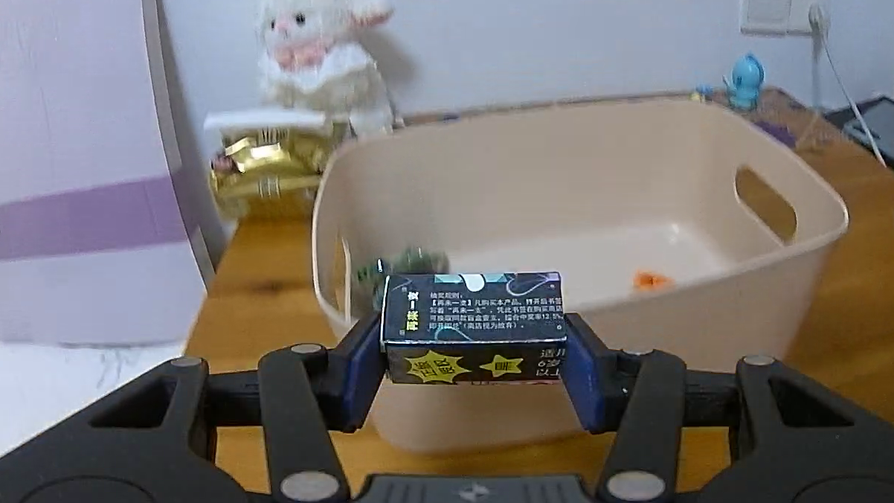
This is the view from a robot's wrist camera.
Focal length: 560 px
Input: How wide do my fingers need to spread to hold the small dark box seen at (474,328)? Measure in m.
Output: About 0.028 meters, judging by the image.
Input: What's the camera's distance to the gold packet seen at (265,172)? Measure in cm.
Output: Looks like 50.6 centimeters.
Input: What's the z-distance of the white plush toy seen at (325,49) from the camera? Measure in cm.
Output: The camera is 56.2 centimeters from the white plush toy seen at (325,49).
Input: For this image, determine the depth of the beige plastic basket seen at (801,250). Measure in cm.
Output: Estimated at 24.2 centimeters.
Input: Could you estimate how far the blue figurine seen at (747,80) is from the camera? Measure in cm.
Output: Looks like 67.5 centimeters.
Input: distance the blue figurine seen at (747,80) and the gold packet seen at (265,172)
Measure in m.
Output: Looks like 0.602 meters.
